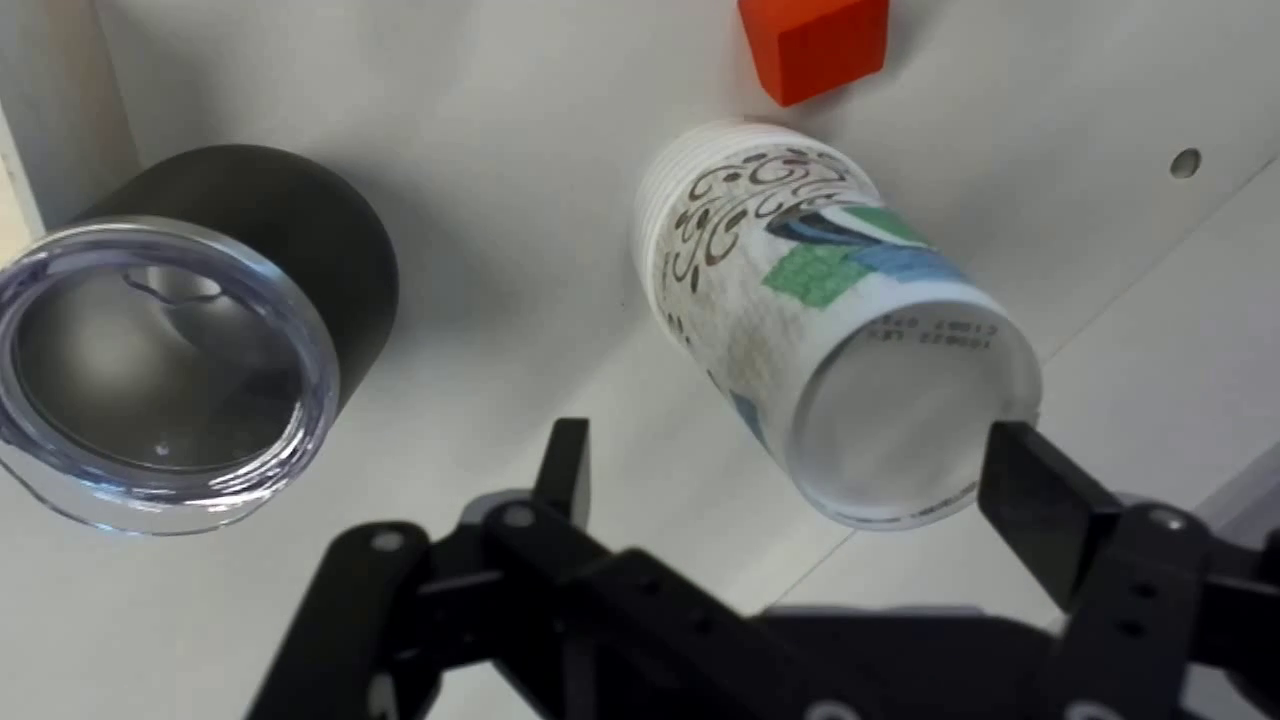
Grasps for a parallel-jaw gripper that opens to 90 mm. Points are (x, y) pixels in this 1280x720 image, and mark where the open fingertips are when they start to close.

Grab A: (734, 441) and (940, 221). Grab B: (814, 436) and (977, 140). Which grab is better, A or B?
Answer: A

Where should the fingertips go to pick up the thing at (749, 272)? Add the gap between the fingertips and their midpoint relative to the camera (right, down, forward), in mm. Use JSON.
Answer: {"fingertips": [[712, 441], [963, 217]], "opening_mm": 89, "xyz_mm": [50, -8, 198]}

